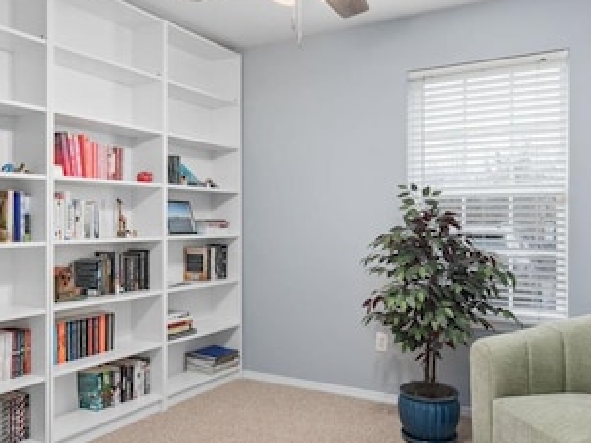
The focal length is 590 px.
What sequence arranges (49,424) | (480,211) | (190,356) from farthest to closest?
(190,356), (480,211), (49,424)

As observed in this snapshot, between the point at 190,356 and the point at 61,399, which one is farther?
the point at 190,356

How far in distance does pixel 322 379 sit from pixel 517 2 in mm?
2674

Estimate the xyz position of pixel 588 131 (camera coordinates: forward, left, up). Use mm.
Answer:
(3269, -1589, 490)

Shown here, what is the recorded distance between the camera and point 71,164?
3116mm

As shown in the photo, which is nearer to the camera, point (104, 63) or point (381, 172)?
point (104, 63)

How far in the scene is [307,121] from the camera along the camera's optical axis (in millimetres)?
4130

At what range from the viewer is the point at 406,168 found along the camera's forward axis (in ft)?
12.4

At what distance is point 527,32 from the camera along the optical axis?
340cm

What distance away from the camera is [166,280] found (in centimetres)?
370

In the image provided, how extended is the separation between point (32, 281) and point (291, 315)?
1850 millimetres

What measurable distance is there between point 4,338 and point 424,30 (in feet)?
9.74

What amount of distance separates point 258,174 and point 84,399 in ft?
6.33

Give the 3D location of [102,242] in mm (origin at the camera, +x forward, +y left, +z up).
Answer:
(3259, 1084, -120)

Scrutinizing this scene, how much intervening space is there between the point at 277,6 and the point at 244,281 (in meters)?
1.97

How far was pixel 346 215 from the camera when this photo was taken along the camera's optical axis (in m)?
3.99

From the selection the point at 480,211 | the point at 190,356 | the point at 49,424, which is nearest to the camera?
the point at 49,424

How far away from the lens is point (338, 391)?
13.2ft

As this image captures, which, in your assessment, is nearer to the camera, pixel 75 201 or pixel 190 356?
pixel 75 201

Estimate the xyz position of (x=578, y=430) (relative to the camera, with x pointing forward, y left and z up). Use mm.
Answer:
(2226, -1043, -772)

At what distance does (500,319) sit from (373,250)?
0.87 m

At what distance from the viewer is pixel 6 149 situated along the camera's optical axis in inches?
115

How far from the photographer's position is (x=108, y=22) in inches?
140
